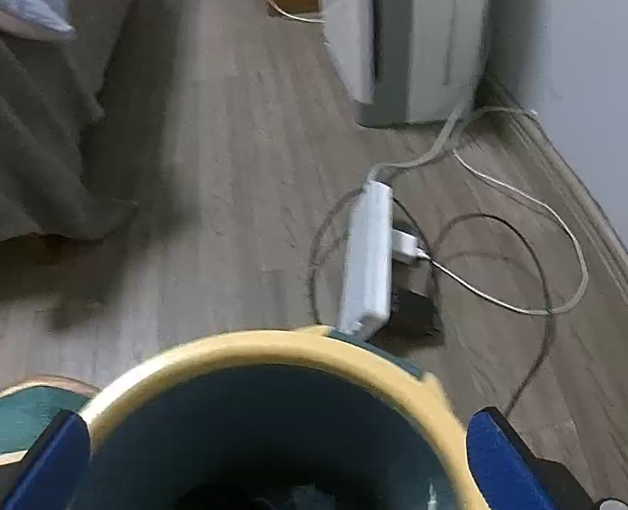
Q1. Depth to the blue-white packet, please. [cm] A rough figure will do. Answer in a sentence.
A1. No blue-white packet in view, so I can't say.

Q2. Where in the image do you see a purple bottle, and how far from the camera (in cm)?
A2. I can't answer that: there isn't a purple bottle in the photo.

